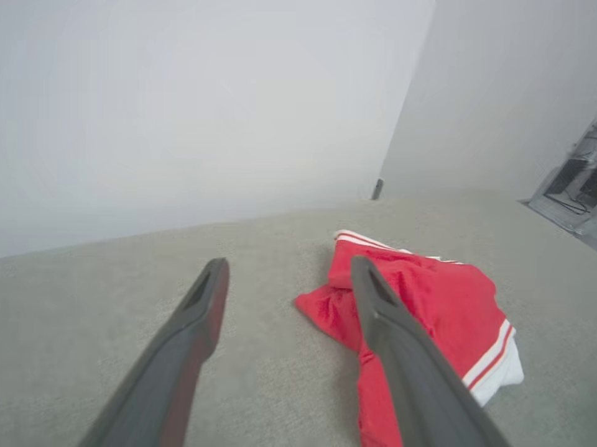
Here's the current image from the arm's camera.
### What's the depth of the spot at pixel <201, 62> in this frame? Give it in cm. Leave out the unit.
48.9

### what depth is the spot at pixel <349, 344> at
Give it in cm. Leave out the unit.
29.5

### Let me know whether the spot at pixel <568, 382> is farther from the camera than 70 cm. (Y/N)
N.

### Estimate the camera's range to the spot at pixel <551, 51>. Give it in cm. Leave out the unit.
85.7

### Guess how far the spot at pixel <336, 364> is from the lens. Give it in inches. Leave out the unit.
11.1

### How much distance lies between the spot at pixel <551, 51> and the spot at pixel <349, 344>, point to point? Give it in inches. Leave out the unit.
42.1

